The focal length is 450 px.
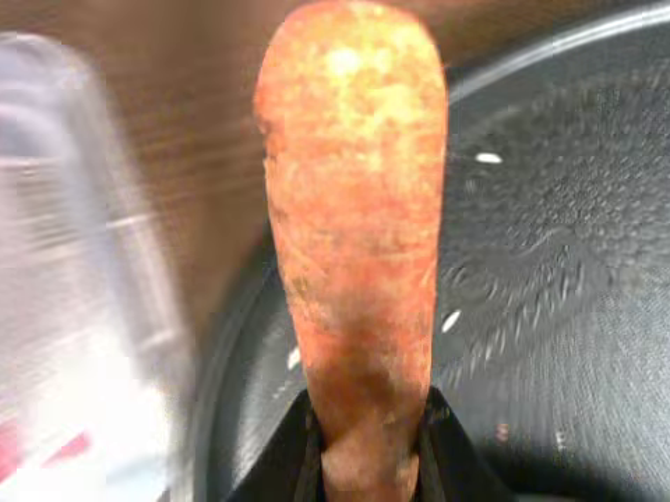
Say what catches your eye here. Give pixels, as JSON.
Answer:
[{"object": "round black tray", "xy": [626, 279]}]

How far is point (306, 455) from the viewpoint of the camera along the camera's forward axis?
0.072m

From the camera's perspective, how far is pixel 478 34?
0.121 meters

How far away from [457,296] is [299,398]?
6.5 cm

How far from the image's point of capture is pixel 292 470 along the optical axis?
0.212 feet

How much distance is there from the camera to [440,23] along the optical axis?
125 mm

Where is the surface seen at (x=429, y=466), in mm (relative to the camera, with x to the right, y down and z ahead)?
(14, 33, 68)

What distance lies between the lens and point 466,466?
61 millimetres

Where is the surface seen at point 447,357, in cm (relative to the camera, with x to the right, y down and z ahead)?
(3.5, 3.3, 13.8)

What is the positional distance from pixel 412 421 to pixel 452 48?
0.099m

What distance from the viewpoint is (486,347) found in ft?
0.441

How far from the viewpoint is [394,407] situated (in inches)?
3.12

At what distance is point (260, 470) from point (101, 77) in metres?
0.161

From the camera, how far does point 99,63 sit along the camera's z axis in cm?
17.1

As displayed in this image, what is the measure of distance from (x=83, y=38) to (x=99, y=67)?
0.012 m
